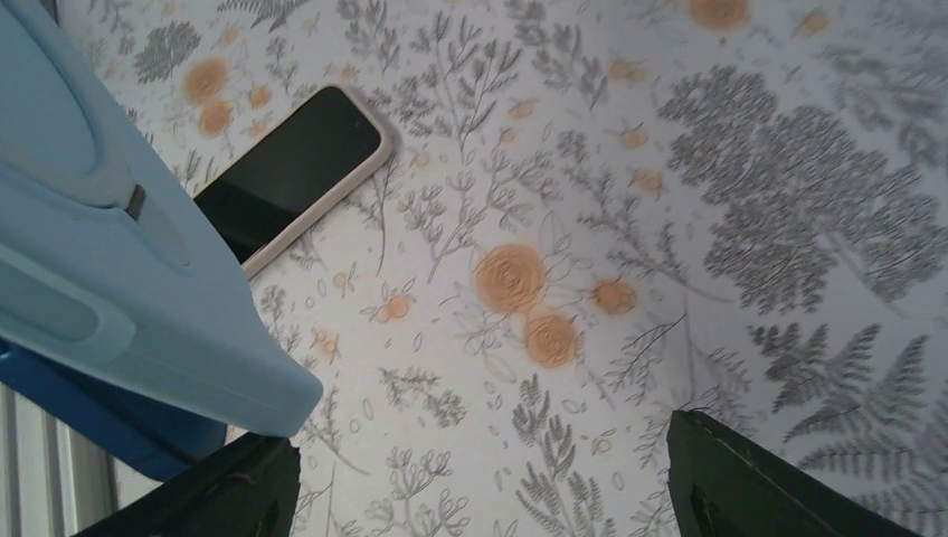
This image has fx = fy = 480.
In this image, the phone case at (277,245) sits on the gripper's left.
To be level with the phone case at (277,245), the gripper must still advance 20 centimetres.
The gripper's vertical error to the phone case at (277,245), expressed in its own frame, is 4 centimetres down.
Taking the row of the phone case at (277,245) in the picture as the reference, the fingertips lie below it.
